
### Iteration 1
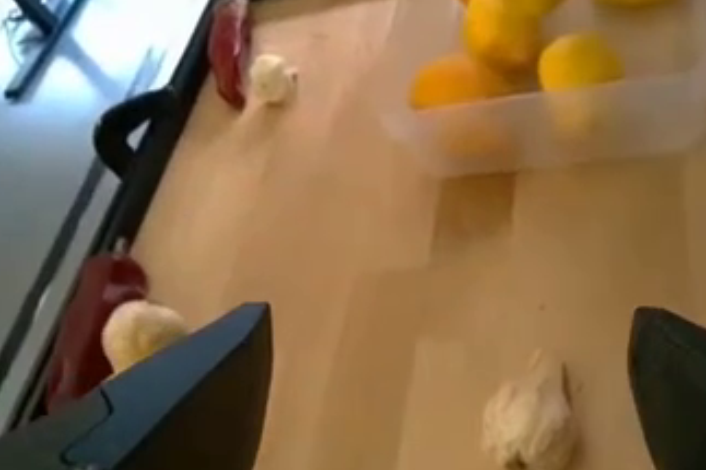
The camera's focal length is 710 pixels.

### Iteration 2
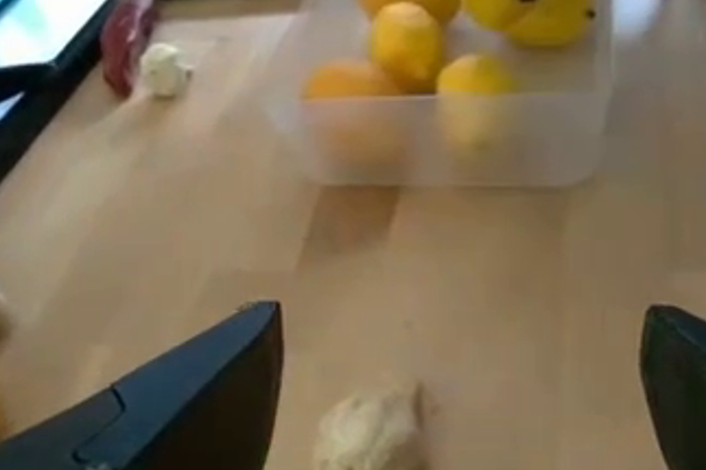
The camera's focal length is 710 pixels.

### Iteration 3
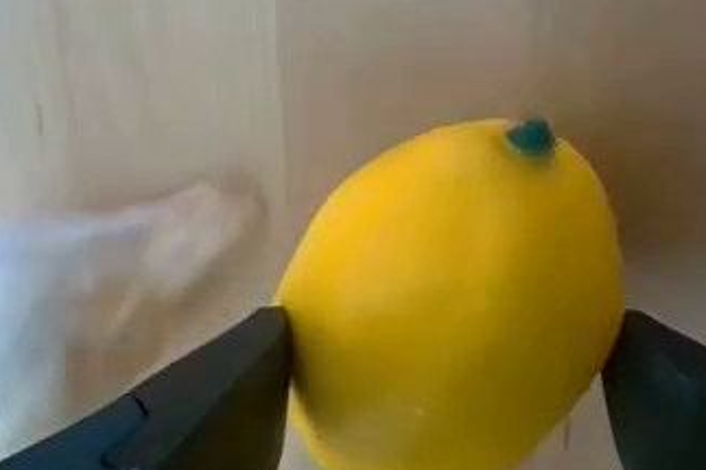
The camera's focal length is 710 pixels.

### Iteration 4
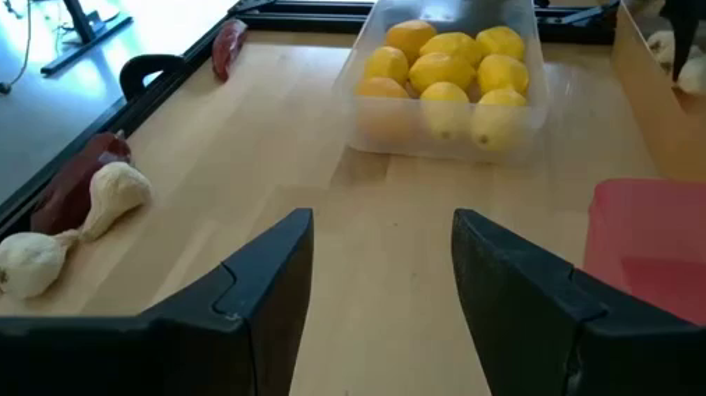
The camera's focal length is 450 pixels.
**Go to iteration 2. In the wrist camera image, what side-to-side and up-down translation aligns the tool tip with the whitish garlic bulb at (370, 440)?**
Lining up the fingers on the whitish garlic bulb at (370, 440) means moving them 17 mm to the left and 108 mm down.

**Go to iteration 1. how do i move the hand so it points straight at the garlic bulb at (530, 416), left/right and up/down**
To face the garlic bulb at (530, 416) head-on, the hand should translate 49 mm to the right and 123 mm down.

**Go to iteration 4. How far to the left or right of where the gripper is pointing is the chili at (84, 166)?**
The side offset from the fingertips to the chili at (84, 166) works out to 248 mm to the left.

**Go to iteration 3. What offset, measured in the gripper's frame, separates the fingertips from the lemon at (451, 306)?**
The end effector reaches the lemon at (451, 306) with its fingertips after moving 2 mm to the left, 14 mm up and 15 mm back.

